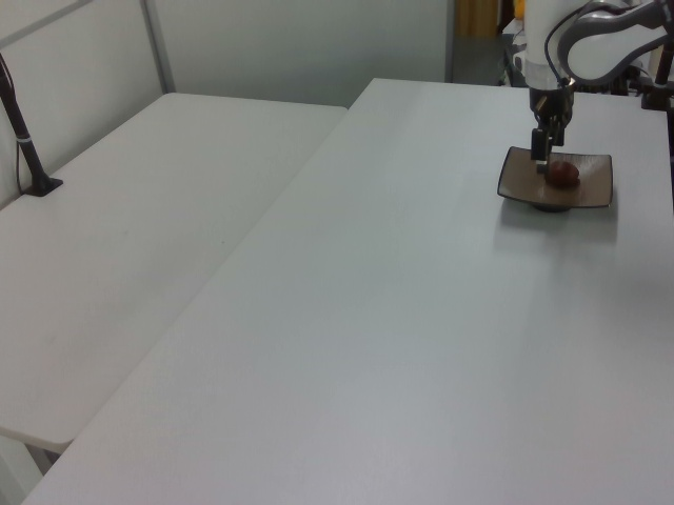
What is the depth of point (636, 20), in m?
0.89
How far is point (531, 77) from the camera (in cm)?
110.1
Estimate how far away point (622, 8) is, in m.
0.96
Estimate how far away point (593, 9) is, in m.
0.96
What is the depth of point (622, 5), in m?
0.96
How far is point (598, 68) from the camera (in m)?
0.94
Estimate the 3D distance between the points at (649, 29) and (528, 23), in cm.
20.8
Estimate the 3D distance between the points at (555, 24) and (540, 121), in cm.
18.4
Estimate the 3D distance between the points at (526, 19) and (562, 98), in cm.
15.5
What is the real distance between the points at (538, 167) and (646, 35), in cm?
33.9
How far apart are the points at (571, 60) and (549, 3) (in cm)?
11.4
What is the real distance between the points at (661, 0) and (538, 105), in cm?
28.8
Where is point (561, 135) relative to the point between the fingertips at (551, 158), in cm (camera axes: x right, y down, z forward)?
2.2, -4.5, 0.5
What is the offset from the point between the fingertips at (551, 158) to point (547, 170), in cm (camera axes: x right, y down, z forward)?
-2.0, 2.9, -3.7
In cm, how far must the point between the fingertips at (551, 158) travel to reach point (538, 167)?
6.0
